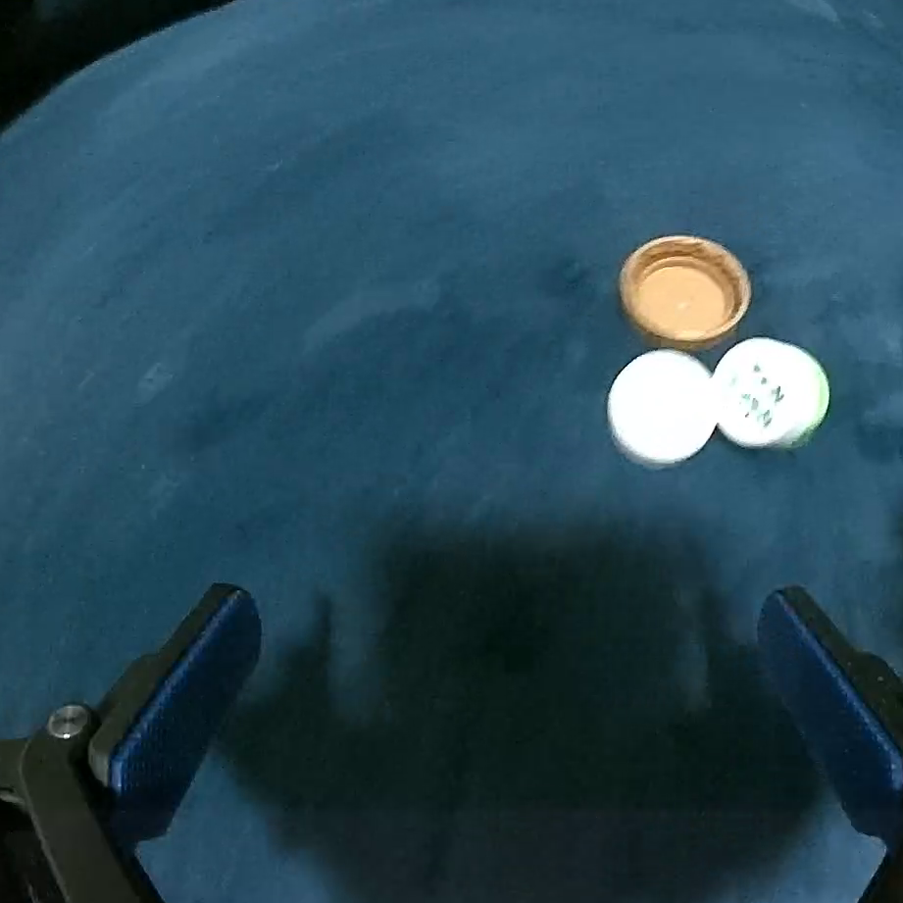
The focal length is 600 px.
Query: To get to the white lid, must the blue velvet cushion at (x=421, y=179) move right or left in the picture?
Result: Right
Query: The green-rimmed jar: which way does the blue velvet cushion at (x=421, y=179) have to move to get there, right or left?
Result: Right
Query: Starting at the blue velvet cushion at (x=421, y=179) in the picture, would you move down or up to reach the green-rimmed jar?
Result: Down
Query: Is the white lid less than 2 cm wide? Write 1 for yes and 0 for no.
Result: 0
Query: To get to the blue velvet cushion at (x=421, y=179), what vertical direction in the photo does the white lid need to move in?
Result: Up
Query: As the image shows it, is the tan cap at (x=682, y=295) left or right of the blue velvet cushion at (x=421, y=179)?
Result: Right
